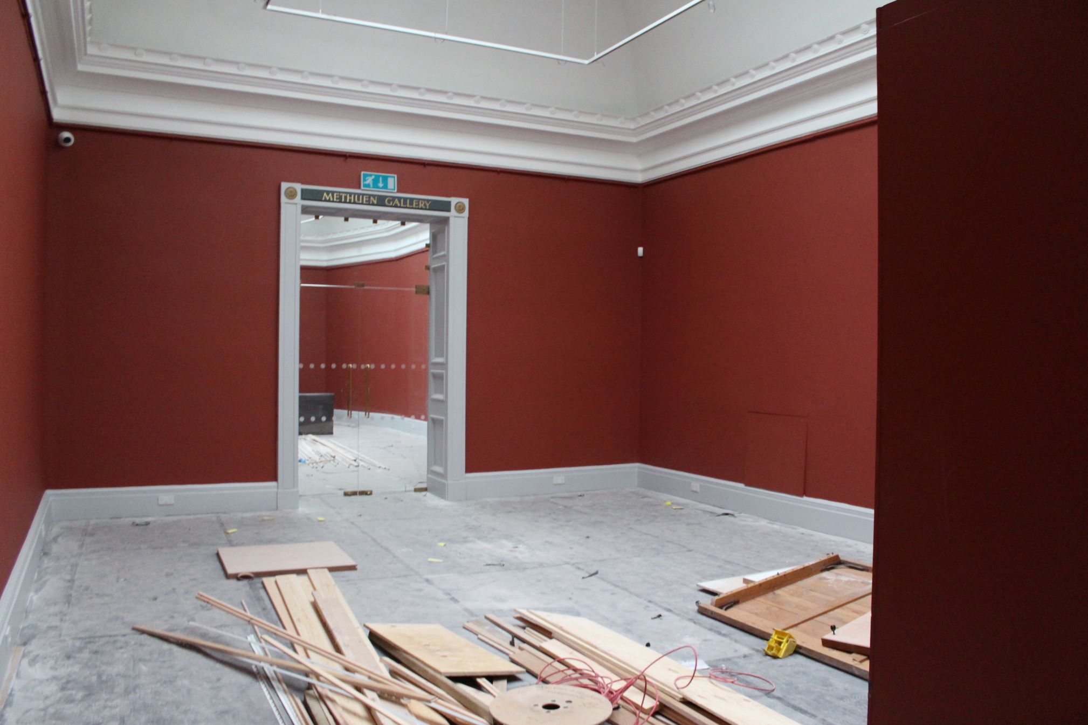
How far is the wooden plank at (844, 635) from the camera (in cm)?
437.9
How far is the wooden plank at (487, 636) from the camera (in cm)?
457.0
